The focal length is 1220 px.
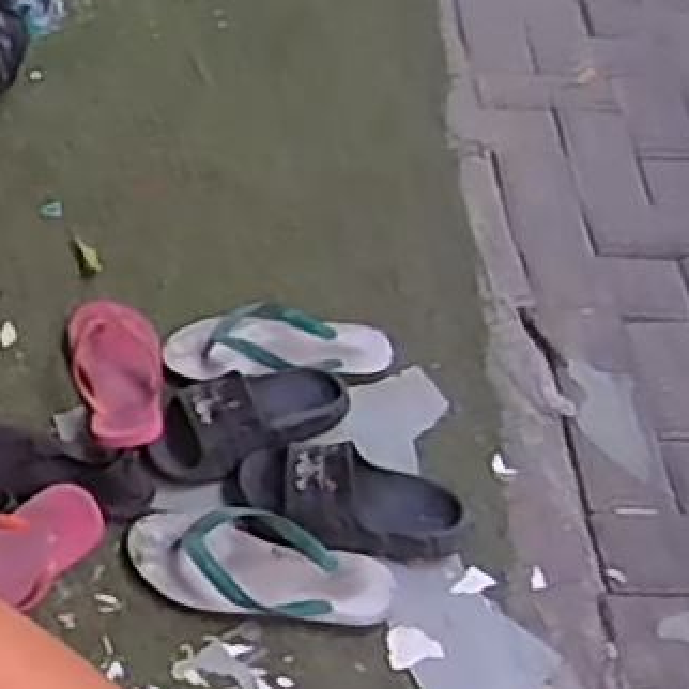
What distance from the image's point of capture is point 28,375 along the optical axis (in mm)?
1300

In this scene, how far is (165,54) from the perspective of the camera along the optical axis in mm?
1818

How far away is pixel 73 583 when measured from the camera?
112.1cm

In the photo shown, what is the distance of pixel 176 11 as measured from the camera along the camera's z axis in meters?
1.93

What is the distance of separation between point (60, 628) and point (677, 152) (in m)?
1.22

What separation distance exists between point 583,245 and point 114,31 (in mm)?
771

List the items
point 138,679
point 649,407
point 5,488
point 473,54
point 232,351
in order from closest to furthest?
point 138,679, point 5,488, point 232,351, point 649,407, point 473,54

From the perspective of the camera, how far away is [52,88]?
5.616 ft

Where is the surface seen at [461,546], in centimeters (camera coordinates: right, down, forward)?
(11.5, 20.0, 120.5)

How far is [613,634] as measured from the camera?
48.29 inches

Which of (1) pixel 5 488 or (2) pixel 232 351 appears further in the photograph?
(2) pixel 232 351

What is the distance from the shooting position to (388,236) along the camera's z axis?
1572 mm

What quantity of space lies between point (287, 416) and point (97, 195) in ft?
1.44

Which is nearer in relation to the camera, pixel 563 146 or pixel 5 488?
pixel 5 488

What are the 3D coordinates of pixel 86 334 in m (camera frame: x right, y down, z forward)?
(-0.286, -0.011, 1.336)

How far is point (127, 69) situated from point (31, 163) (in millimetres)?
280

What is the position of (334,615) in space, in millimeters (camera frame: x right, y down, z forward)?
(-9, 253, 1126)

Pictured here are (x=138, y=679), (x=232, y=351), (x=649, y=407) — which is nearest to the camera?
(x=138, y=679)

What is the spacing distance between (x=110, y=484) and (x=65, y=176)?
0.54 metres

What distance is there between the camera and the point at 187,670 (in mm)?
1071

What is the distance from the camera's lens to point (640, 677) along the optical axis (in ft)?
3.93

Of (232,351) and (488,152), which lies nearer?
(232,351)

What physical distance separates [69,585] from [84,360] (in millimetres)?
275
